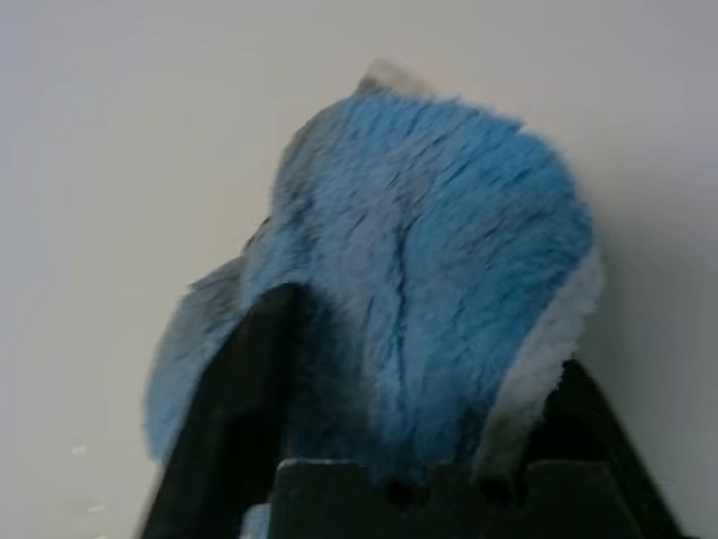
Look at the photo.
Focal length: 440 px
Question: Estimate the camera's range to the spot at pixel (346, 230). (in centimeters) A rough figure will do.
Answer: 11 centimeters

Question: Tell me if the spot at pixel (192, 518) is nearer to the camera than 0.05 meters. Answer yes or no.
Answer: no

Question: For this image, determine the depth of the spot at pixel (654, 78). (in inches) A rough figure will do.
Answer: 7 inches

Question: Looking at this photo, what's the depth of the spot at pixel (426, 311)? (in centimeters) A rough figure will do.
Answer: 10 centimeters

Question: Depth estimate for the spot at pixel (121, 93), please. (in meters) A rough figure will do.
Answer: 0.22 meters

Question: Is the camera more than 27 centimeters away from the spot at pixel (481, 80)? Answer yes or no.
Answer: no

